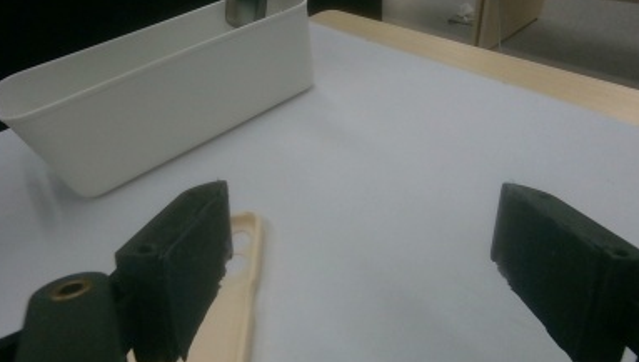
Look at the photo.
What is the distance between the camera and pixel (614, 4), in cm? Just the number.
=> 193.5
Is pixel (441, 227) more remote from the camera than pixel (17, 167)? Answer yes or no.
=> no
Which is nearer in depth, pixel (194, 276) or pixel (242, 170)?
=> pixel (194, 276)
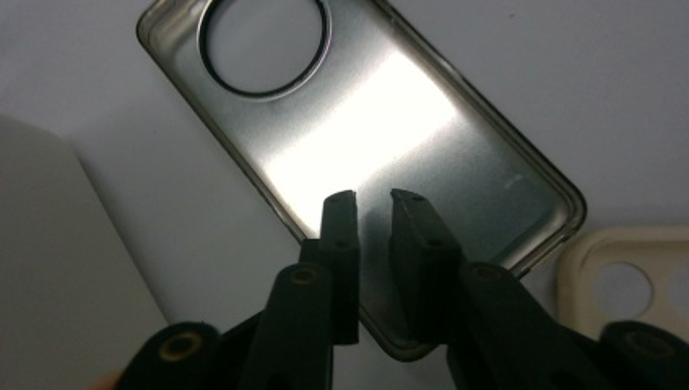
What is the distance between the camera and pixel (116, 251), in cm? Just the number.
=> 12.4
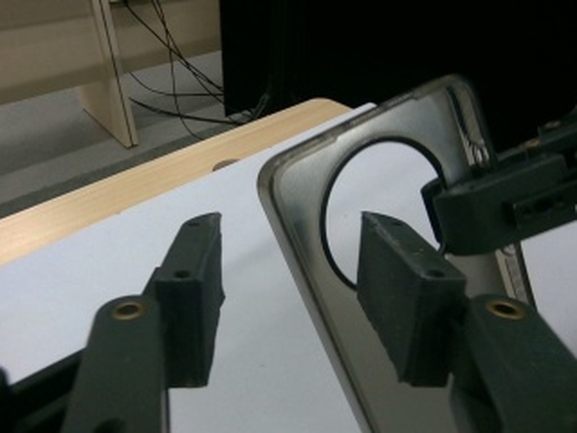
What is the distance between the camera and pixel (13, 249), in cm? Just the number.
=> 35.8
